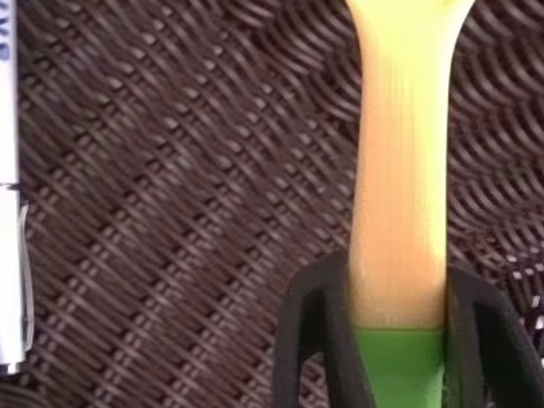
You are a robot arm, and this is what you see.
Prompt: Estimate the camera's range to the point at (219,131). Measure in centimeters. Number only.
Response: 27.4

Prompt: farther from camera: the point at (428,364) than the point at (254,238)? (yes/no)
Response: No

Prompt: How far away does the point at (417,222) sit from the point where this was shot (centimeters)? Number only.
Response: 11.6

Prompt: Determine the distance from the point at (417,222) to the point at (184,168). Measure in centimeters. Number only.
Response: 15.8

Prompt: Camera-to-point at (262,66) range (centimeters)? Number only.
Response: 28.2

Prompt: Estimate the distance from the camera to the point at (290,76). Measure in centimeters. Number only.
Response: 28.5

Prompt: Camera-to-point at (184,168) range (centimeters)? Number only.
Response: 26.6

